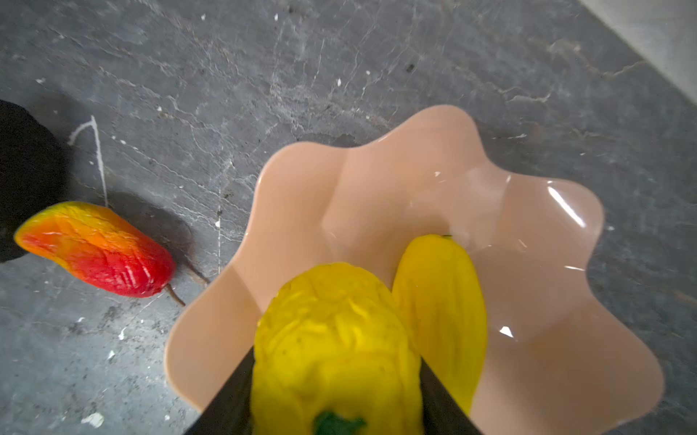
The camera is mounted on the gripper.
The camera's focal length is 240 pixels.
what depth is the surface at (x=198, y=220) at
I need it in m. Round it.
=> Close to 0.18 meters.
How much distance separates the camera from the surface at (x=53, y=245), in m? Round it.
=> Approximately 0.14 meters.
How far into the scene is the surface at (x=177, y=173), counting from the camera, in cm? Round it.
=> Approximately 18 centimeters.
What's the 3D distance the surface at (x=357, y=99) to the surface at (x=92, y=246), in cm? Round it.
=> roughly 20 centimeters
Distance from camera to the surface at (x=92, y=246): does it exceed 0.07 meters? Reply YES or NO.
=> YES
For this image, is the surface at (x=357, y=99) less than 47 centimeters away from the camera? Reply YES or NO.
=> YES
